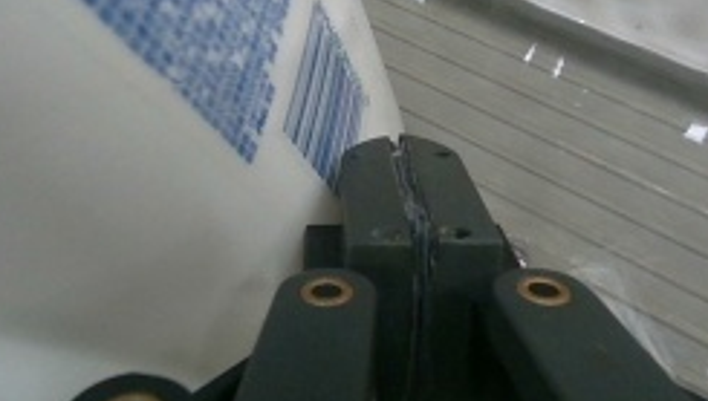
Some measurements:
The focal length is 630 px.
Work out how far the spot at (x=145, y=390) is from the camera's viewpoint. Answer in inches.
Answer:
2.4 inches
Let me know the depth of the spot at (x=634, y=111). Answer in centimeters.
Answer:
17.1 centimeters
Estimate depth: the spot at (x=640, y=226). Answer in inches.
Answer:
6.3 inches
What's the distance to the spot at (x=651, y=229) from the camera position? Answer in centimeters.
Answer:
16.0 centimeters
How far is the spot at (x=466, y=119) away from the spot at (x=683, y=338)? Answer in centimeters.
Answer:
7.5 centimeters
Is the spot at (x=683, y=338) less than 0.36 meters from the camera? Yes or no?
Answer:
yes
